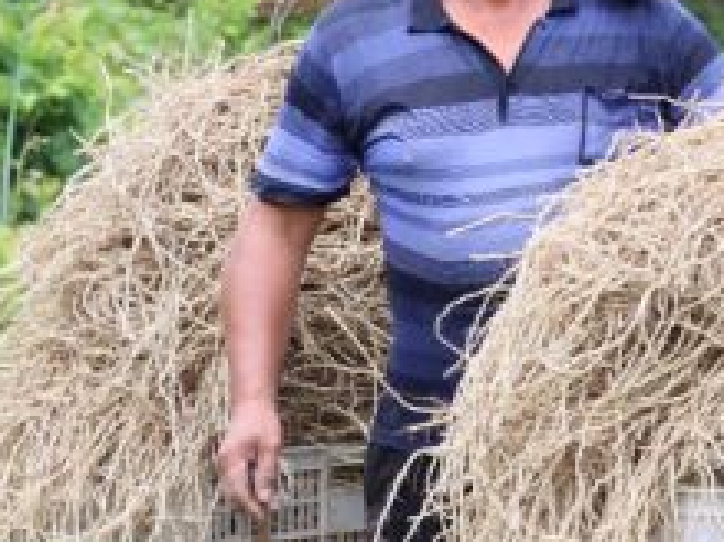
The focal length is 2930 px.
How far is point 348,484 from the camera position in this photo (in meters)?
4.46

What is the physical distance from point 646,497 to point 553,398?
0.18 m

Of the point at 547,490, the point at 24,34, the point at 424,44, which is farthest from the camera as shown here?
the point at 24,34

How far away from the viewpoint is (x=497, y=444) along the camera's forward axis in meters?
3.57

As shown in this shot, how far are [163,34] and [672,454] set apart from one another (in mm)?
5342

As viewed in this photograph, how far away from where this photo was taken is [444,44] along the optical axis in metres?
4.14

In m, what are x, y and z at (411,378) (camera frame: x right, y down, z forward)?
(0.07, 0.15, 4.17)

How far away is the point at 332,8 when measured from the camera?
4265 mm

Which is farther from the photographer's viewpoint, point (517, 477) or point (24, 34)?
point (24, 34)

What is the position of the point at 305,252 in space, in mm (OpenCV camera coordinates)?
(-82, -27, 4276)

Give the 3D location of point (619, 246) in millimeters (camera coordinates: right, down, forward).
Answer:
(315, -30, 3565)

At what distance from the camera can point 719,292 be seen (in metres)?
3.49

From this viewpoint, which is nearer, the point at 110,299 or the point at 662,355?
the point at 662,355

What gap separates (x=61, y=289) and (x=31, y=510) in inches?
14.3

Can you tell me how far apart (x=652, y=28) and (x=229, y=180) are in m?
0.74

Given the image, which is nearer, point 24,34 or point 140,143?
point 140,143

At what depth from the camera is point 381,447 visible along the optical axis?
166 inches

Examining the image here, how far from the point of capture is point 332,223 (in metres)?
4.63

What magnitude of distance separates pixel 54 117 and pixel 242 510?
13.3 feet

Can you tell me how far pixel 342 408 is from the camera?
178 inches

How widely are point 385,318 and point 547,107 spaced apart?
0.58 m

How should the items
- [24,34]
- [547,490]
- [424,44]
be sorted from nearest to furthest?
1. [547,490]
2. [424,44]
3. [24,34]

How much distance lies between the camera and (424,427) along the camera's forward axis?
13.1 ft
